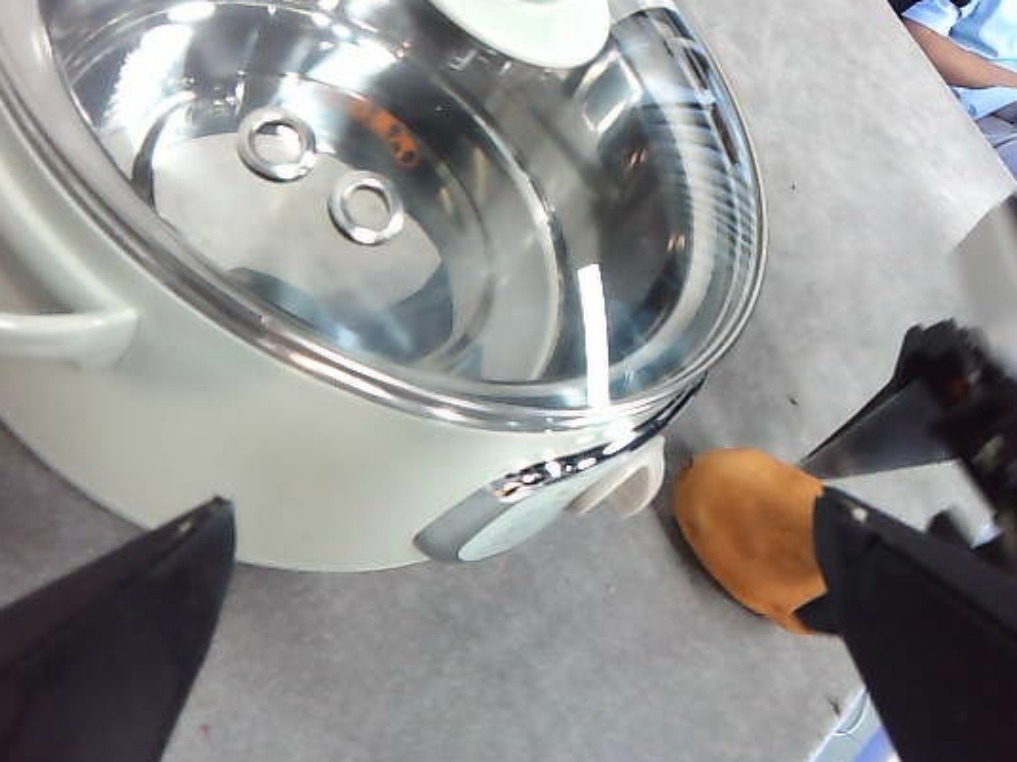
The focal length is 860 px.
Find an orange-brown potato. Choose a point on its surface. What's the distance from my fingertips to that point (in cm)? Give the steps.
Where the fingertips would meet: at (532, 554), depth ~ 12.3 cm
Orange-brown potato: at (748, 534), depth ~ 36.7 cm
Ahead = object depth - fingertip depth = 36.7 - 12.3 = 24.4 cm
Right of the fingertips ~ 9.3 cm
Down from the fingertips ~ 5.0 cm
Distance = sqrt(ahead**2 + right**2 + down**2) = sqrt(24.4**2 + 9.3**2 + 5.0**2) = 26.6 cm
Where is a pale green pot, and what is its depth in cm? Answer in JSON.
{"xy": [191, 441], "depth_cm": 20.9}
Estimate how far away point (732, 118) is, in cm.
31.8
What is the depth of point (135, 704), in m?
0.103
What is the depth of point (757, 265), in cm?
28.3
